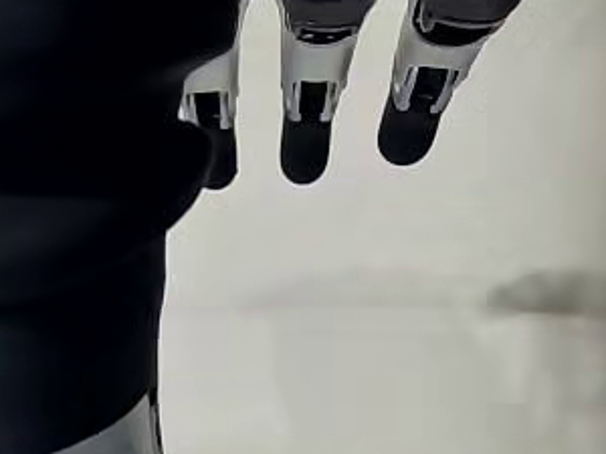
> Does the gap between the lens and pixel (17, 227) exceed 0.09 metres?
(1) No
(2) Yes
1
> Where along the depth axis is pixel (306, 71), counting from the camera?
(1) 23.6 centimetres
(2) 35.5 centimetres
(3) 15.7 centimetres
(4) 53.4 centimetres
3
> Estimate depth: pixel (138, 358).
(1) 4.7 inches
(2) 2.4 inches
2
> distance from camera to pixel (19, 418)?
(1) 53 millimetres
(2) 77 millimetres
1
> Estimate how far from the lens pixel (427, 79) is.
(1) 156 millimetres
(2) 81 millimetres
1
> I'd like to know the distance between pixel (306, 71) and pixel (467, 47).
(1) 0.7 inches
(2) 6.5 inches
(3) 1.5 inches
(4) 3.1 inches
3
